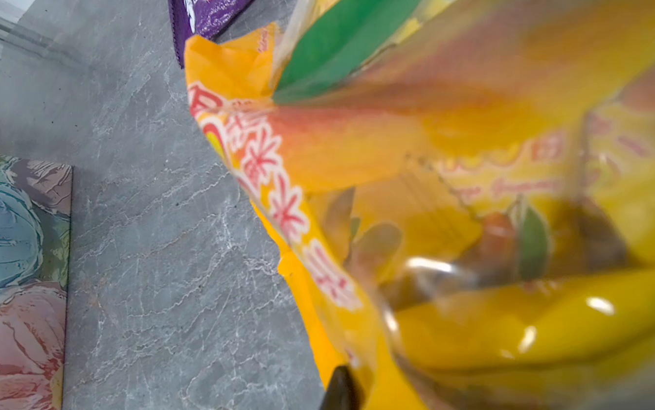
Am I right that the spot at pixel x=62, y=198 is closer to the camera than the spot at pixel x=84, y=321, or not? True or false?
False
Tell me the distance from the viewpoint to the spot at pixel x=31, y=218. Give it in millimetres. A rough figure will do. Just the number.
289
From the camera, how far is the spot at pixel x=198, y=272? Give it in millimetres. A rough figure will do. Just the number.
196
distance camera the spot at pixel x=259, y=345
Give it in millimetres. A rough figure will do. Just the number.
159
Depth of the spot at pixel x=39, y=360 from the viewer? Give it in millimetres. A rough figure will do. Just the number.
268
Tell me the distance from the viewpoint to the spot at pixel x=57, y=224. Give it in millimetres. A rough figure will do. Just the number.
307
